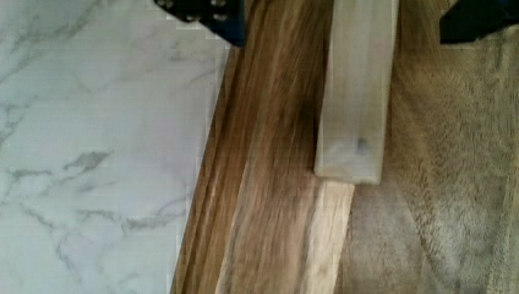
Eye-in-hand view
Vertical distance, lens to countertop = 23.2cm.
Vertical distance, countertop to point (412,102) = 1.6cm.
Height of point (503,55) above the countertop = 1.6cm.
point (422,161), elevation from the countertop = 1.6cm.
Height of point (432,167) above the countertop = 1.6cm.
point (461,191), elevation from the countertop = 1.5cm.
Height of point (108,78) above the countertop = 0.0cm.
